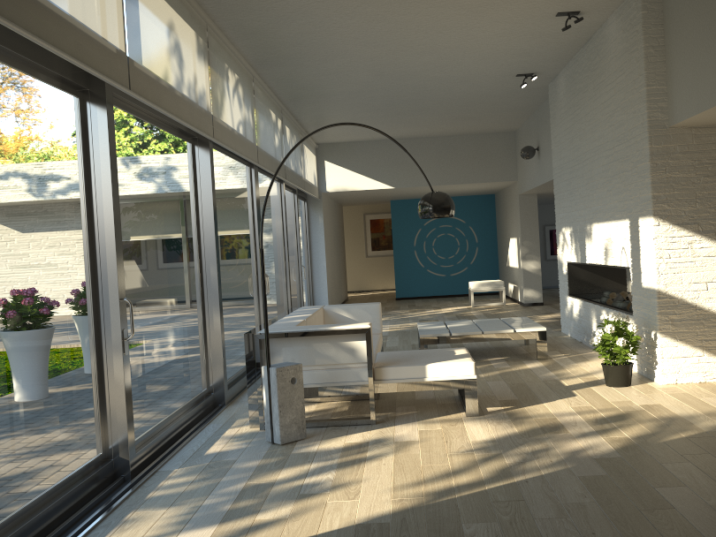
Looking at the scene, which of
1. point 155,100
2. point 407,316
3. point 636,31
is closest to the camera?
point 155,100

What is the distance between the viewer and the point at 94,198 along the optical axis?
426 centimetres

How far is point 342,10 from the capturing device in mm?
6149

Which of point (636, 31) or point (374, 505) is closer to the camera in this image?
point (374, 505)

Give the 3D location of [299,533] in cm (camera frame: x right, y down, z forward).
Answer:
(-24, 110, 328)

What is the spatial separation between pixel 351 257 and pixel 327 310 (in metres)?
13.8

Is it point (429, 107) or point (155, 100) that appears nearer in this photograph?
point (155, 100)

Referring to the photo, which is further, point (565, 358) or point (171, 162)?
point (565, 358)

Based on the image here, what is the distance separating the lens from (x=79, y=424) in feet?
13.1

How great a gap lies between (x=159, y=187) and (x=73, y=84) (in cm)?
121

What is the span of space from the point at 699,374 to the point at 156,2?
4.67 meters

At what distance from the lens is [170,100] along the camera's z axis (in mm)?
5023

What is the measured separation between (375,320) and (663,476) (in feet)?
12.5

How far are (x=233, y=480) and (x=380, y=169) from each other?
10043 millimetres

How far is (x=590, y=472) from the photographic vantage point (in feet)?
12.6

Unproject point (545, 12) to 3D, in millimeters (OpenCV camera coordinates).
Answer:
(1570, -2139, 6491)

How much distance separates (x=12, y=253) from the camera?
3.41 metres

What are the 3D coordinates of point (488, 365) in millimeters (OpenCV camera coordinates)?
(1234, 916, 7389)

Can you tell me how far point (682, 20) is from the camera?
544cm

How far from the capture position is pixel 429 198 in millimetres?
5773

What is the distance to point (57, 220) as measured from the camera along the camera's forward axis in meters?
3.86

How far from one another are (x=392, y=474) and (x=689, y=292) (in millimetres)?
3106

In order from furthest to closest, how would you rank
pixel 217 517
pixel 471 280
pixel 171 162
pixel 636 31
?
pixel 471 280
pixel 636 31
pixel 171 162
pixel 217 517
